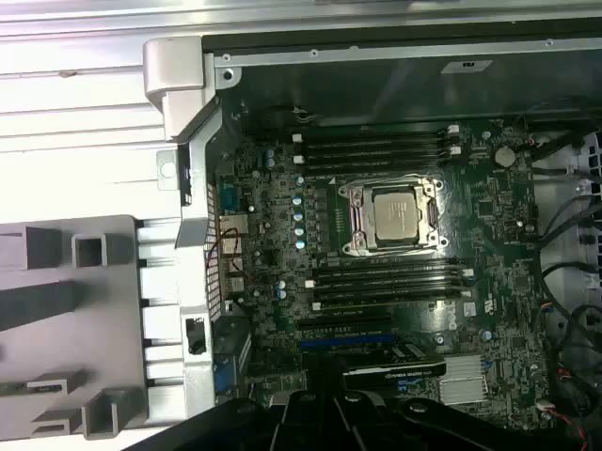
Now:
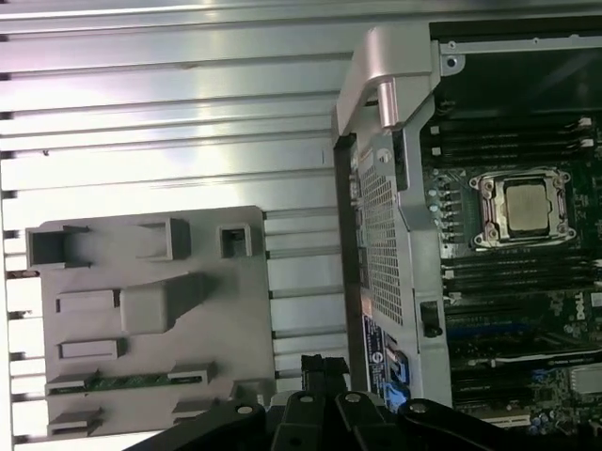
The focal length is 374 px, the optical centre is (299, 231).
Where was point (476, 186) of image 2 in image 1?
[345, 194]
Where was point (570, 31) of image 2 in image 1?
[349, 43]
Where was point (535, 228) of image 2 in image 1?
[404, 237]
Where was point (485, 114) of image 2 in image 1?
[355, 121]
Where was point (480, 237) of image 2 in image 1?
[348, 246]
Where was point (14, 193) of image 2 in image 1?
out of view
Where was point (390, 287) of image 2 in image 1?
hidden
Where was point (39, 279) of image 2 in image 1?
out of view
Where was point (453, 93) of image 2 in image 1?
[294, 102]
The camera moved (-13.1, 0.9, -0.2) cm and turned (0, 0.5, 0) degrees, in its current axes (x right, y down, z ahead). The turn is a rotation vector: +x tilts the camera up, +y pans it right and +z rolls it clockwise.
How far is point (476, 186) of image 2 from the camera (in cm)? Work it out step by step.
Same point in image 1: (345, 194)
Lens distortion: small
Without the rotation = (345, 194) rotated by (0, -0.5, 0) degrees = (342, 194)
Shift in x = 342 - 476 = -134 px
Pixels from centre = 342 - 299 = 43 px
Depth = (focal length * move right - pixels from centre * move ahead) / shift = (374 * (-13.1) - 43 * (-0.2)) / (-134) = (-4899.4 - (-8.6)) / (-134) = -4890.8 / (-134) = 36.5 cm
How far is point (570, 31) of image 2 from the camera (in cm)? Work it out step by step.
Same point in image 1: (349, 43)
Lens distortion: small
Without the rotation = (349, 43) rotated by (0, -0.5, 0) degrees = (346, 43)
Shift in x = 346 - 570 = -224 px
Pixels from centre = 346 - 299 = 47 px
Depth = (focal length * move right - pixels from centre * move ahead) / shift = (374 * (-13.1) - 47 * (-0.2)) / (-224) = (-4899.4 - (-9.4)) / (-224) = -4890 / (-224) = 21.8 cm
